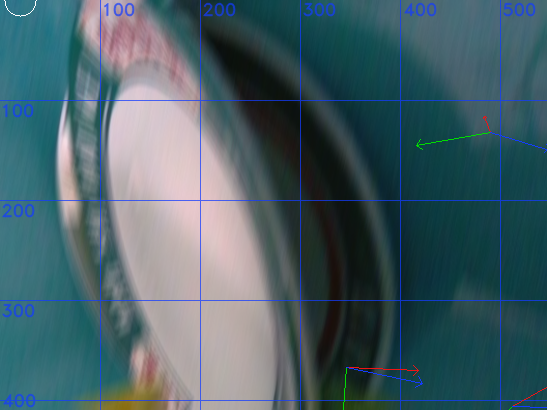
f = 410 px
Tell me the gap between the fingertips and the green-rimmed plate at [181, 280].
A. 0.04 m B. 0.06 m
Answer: B.
